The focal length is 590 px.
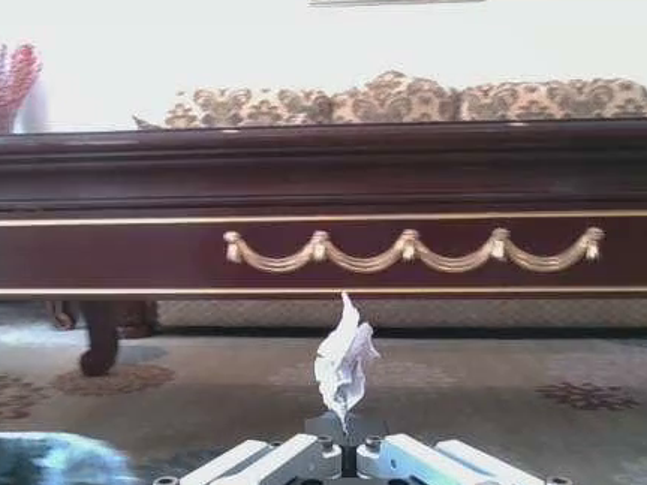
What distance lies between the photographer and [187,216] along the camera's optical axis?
2.419 feet

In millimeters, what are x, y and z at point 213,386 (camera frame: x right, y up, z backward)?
(-264, -347, -1375)

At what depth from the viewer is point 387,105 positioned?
8.135 feet

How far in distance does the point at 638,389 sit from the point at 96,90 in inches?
102.56

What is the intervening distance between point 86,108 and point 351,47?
1.301 meters

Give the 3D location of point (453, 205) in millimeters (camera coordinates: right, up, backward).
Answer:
(155, 43, -715)

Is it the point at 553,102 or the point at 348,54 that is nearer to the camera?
the point at 553,102

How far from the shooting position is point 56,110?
2877 millimetres

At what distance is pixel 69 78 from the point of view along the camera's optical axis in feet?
9.392

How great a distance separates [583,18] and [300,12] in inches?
49.49

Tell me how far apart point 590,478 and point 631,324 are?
3.635 ft

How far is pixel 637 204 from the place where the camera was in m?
0.700

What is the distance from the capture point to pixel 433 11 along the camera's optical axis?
2.730 metres

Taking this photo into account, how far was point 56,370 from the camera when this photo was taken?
1.522 m

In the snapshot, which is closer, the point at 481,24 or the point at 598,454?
the point at 598,454

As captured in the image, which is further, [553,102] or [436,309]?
[553,102]

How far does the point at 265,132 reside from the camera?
693 mm

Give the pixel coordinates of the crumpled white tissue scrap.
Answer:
[346,360]
